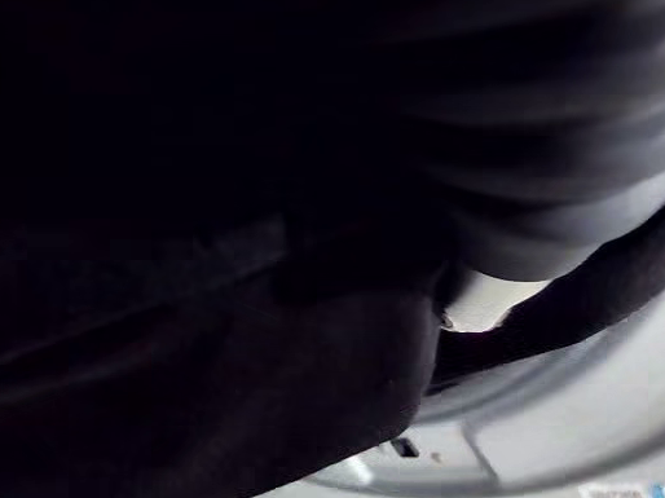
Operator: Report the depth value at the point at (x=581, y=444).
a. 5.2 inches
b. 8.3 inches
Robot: b. 8.3 inches
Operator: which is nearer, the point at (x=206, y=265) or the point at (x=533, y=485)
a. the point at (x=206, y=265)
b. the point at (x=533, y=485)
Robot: a. the point at (x=206, y=265)
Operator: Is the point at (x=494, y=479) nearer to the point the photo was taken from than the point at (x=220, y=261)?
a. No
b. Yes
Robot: a. No
